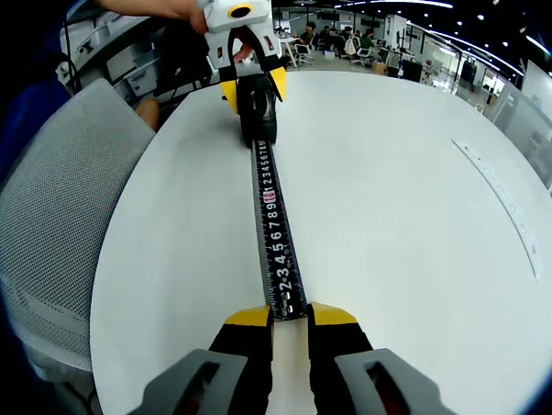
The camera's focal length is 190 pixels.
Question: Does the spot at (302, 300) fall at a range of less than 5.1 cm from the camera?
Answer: No

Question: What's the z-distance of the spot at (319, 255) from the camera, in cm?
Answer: Approx. 14.6 cm

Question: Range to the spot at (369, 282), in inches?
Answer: Approx. 5.0 in

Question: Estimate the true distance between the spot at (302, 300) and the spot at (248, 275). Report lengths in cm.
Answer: Approx. 4.9 cm

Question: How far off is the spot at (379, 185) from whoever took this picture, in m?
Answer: Approx. 0.184 m

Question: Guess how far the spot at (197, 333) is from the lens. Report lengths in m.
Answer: Approx. 0.115 m

